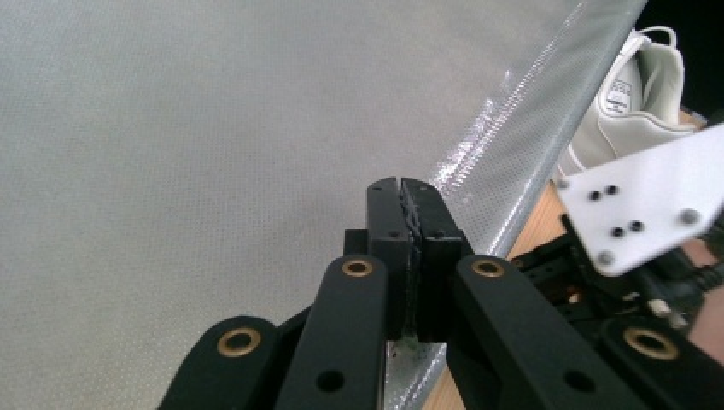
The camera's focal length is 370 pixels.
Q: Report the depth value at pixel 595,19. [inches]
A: It's roughly 7in from the lens.
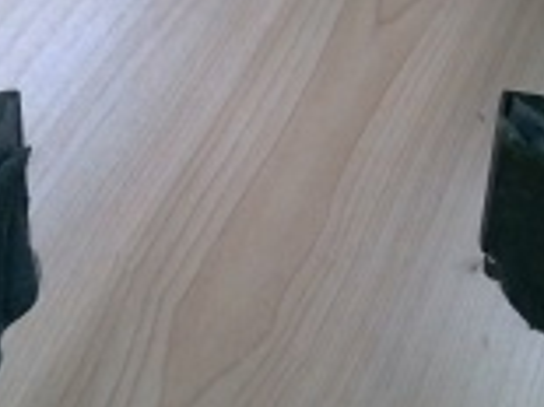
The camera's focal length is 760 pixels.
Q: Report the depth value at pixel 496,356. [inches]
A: It's roughly 8in from the lens.
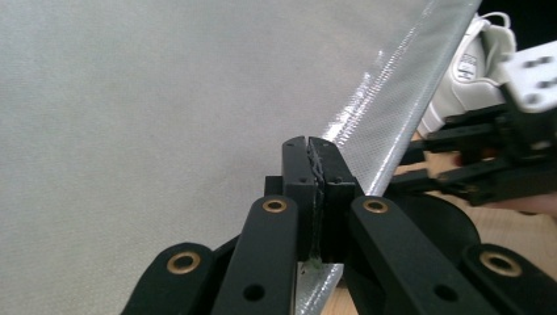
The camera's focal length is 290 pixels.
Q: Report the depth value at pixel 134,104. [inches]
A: It's roughly 5in from the lens.
